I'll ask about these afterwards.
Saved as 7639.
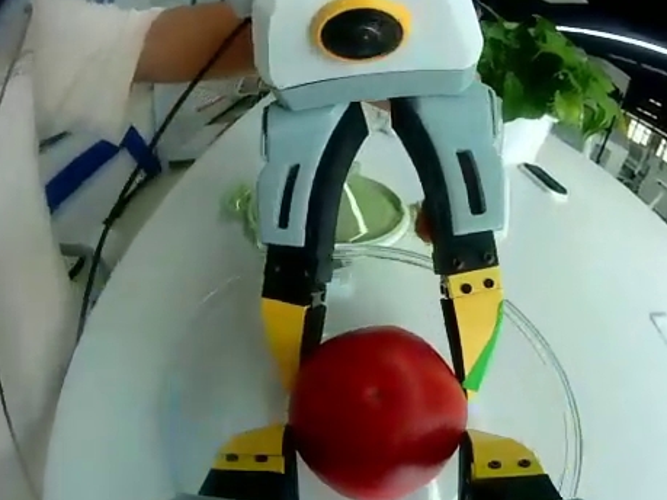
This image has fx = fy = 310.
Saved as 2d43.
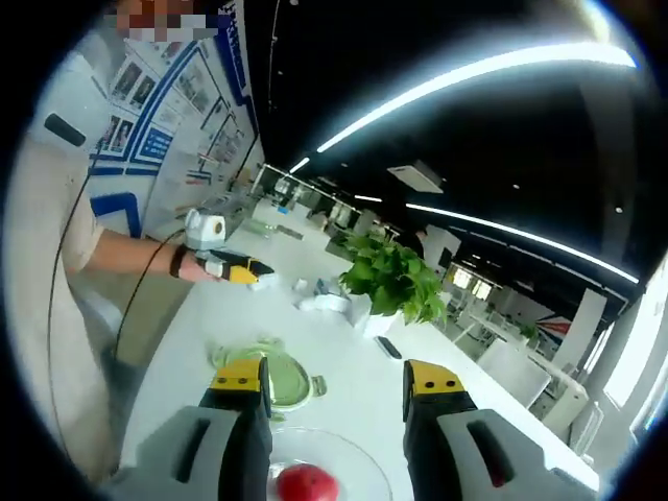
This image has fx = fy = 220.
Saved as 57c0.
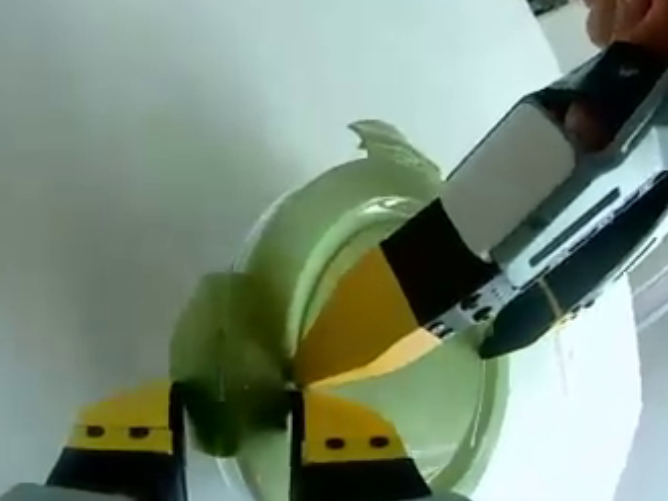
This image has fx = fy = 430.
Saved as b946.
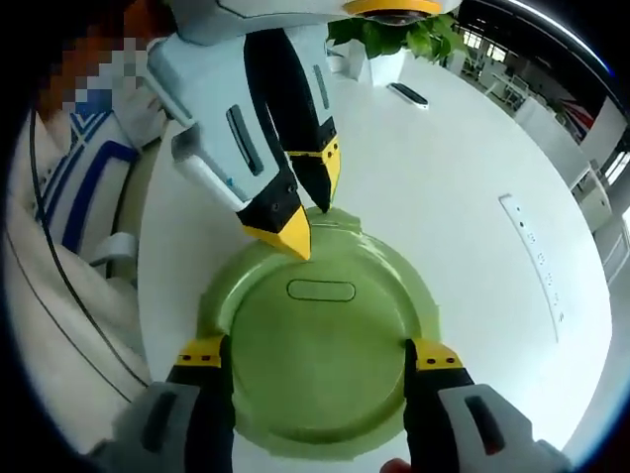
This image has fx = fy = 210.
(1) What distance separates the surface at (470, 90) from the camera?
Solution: I'd estimate 53.0 cm.
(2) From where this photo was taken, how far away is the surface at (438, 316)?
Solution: I'd say 10.9 cm.
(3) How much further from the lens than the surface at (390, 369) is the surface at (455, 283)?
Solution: Close to 9.8 cm.
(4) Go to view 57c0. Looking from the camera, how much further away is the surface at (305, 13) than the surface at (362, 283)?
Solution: 16.9 cm, approximately.
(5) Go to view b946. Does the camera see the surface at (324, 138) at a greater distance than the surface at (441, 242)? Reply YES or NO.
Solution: NO
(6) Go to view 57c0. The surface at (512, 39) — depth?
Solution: The depth is 63.9 cm.
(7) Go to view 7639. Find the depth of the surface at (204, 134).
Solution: Approximately 245.3 cm.
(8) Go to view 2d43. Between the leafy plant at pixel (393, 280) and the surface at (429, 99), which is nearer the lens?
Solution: The closer one is the leafy plant at pixel (393, 280).
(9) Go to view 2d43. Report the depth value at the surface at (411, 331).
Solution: Depth: 92.8 cm.
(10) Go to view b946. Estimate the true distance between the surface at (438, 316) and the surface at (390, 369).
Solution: About 4.4 cm, straight-line.
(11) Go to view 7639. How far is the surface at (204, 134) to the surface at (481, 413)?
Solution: Straight line: 286.5 cm.
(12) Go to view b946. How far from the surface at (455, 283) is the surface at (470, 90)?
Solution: Approximately 88.4 cm.
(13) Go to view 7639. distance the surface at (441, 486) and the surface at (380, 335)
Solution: The distance is about 9.5 cm.
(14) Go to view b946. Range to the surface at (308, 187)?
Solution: Looks like 14.2 cm.
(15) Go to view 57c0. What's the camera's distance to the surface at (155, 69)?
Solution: 19.2 cm or so.
